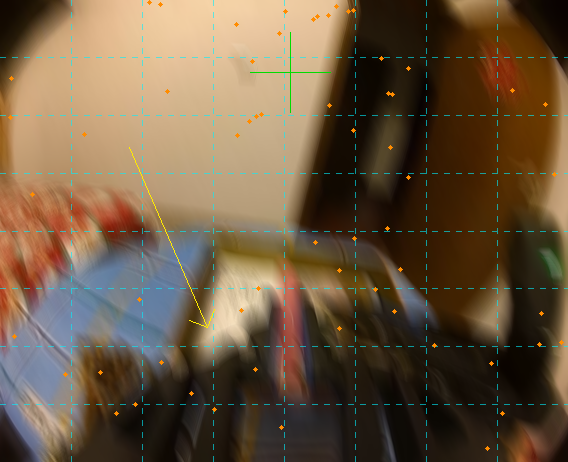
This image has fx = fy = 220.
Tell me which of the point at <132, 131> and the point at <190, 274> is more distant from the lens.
point at <132, 131>

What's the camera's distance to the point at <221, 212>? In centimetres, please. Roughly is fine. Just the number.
127

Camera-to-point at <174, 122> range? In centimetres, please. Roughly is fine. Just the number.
94

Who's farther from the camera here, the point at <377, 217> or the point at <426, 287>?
point at <377, 217>

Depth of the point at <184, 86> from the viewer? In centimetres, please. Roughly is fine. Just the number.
83

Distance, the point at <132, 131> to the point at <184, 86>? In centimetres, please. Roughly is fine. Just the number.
42

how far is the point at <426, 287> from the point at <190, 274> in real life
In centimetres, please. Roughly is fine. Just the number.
126

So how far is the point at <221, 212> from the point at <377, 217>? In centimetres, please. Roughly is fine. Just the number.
173

